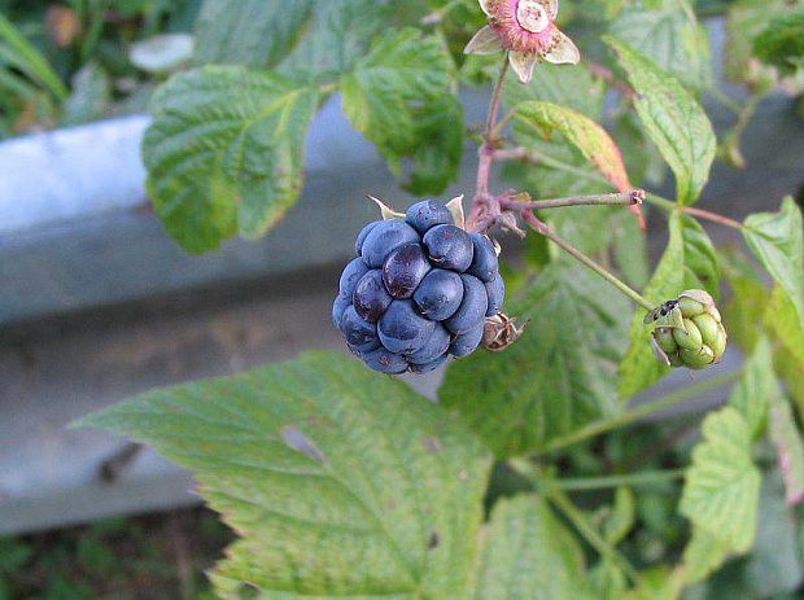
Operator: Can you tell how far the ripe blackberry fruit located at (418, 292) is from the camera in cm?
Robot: 11.4 centimeters
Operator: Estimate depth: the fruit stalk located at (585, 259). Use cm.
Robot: 12.6 centimeters
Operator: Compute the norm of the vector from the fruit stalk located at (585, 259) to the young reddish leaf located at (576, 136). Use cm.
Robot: 1.5 centimeters
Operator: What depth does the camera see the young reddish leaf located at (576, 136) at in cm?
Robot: 13.0 centimeters
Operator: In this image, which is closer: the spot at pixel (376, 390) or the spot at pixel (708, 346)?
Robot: the spot at pixel (708, 346)
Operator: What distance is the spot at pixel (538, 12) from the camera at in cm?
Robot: 12.7 centimeters
